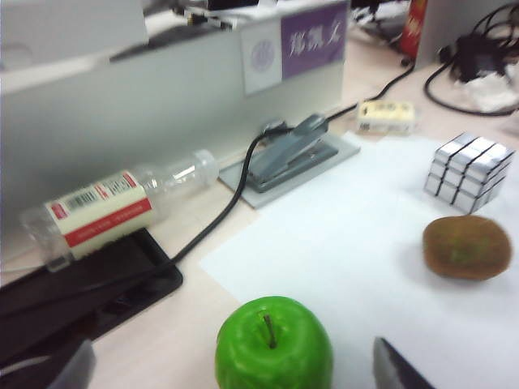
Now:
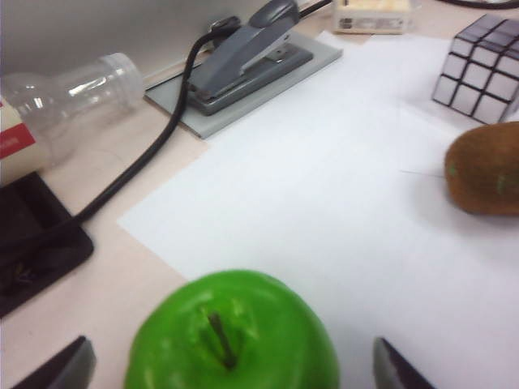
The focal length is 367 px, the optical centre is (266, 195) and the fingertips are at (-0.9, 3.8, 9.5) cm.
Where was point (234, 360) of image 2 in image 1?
[274, 344]
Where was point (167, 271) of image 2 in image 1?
[230, 298]
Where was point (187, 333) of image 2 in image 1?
[251, 325]
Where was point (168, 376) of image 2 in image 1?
[240, 345]
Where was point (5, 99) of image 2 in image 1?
[137, 181]
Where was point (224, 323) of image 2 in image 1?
[271, 321]
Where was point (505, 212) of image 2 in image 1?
[460, 276]
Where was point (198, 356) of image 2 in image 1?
[256, 337]
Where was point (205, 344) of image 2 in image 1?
[260, 332]
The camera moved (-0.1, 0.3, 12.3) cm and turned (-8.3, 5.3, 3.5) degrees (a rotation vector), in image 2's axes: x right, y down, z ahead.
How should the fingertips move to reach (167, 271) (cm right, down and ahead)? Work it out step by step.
Match in image 1: (230, 298)
Lens distortion: small
With the camera's turn undone = (230, 298) rotated by (8.3, -5.3, -3.5) degrees = (202, 246)
Shift in x = 202 - 167 = 35 px
Pixels from centre = 202 - 266 = -64 px
Depth = (focal length * move right - pixels from centre * move ahead) / shift = (367 * (-0.1) - (-64) * 12.3) / 35 = (-36.7 - (-787.2)) / 35 = 750.5 / 35 = 21.4 cm
Right of the camera = (x - centre x) * depth / focal length = (167 - 266) * 21.4 / 367 = -5.8 cm
Down from the camera = (y - centre y) * depth / focal length = (271 - 195) * 21.4 / 367 = 4.4 cm
From the fingertips = (right, down, depth) - fingertips = (-5.8, 4.4, 21.4) - (-0.9, 3.8, 9.5) = (-4.9, 0.6, 11.9) cm
If I closed now, would that point be between the fingertips? no
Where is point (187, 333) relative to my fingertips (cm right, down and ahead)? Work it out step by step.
Match in image 1: (251, 325)
Lens distortion: small
With the camera's turn undone = (251, 325) rotated by (8.3, -5.3, -3.5) degrees = (224, 270)
Shift in y = 270 - 333 = -63 px
Pixels from centre = 270 - 195 = 75 px
Depth = (focal length * move down - pixels from centre * move ahead) / shift = (367 * 0.3 - 75 * 12.3) / (-63) = (110.1 - 922.5) / (-63) = -812.4 / (-63) = 12.9 cm
Right of the camera = (x - centre x) * depth / focal length = (187 - 266) * 12.9 / 367 = -2.8 cm
Down from the camera = (y - centre y) * depth / focal length = (333 - 195) * 12.9 / 367 = 4.9 cm
From the fingertips = (right, down, depth) - fingertips = (-2.8, 4.9, 12.9) - (-0.9, 3.8, 9.5) = (-1.9, 1.1, 3.4) cm
If I closed now, would that point be between the fingertips? no
